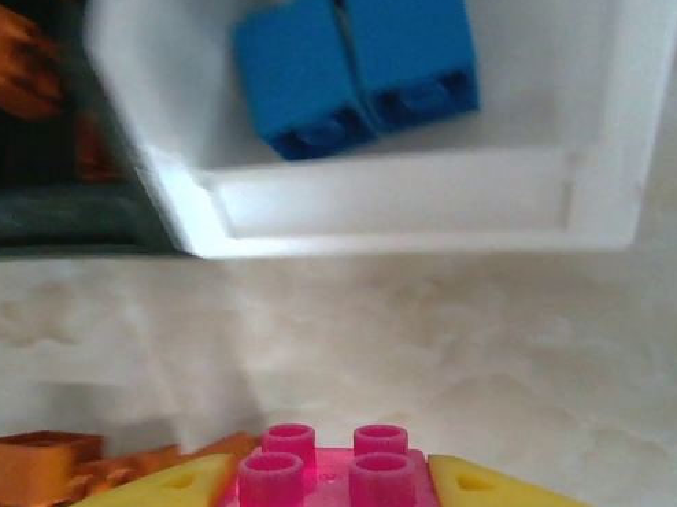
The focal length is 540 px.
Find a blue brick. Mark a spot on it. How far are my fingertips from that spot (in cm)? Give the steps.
Where the fingertips would meet: at (316, 486), depth ≈ 9.3 cm
Blue brick: at (292, 58), depth ≈ 15.8 cm
Forward = object depth − fingertip depth = 15.8 − 9.3 = 6.5 cm
Right of the fingertips ≈ -0.7 cm
Down from the fingertips ≈ -10.1 cm
Straight-line distance = √(forward² + right² + down²) = √(6.5² + (-0.7)² + (-10.1)²) = 12.0 cm
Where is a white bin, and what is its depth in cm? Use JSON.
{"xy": [542, 173], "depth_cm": 12.4}
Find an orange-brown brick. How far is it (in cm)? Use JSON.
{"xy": [3, 58], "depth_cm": 20.3}
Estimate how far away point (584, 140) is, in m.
0.12
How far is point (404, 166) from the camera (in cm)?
13.2
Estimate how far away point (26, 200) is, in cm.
17.4
